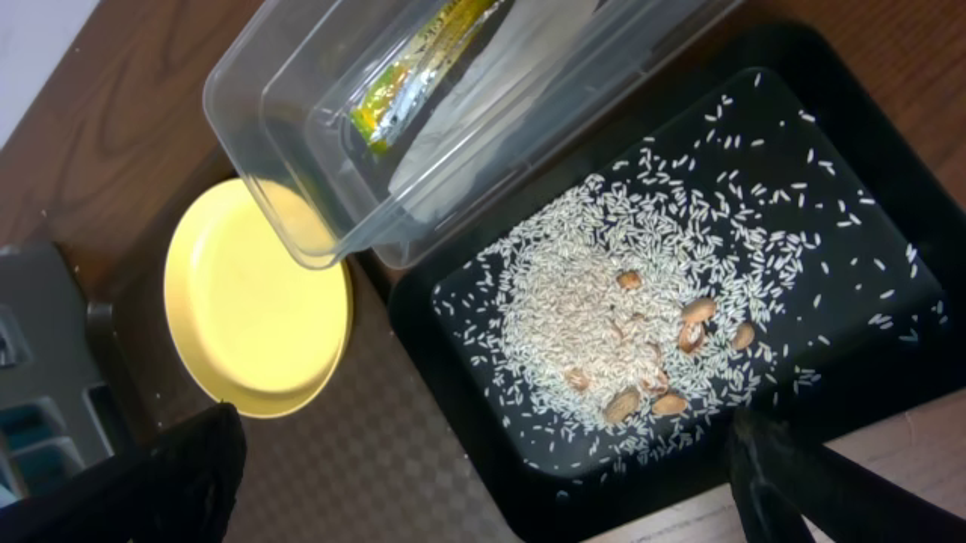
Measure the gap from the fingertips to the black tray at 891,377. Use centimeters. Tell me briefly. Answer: The gap is 25.7 cm.
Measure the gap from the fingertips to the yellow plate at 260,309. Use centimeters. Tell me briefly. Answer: The gap is 34.9 cm.
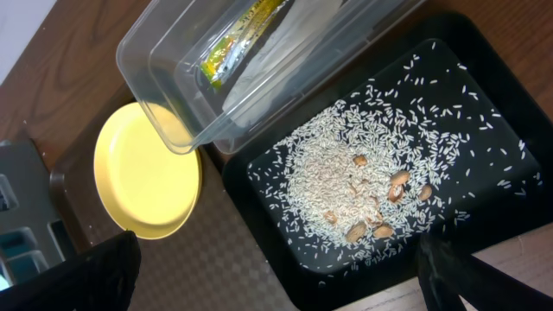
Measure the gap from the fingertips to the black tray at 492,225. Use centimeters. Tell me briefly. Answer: The gap is 25.1 cm.
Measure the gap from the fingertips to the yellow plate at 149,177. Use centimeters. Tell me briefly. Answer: The gap is 34.8 cm.
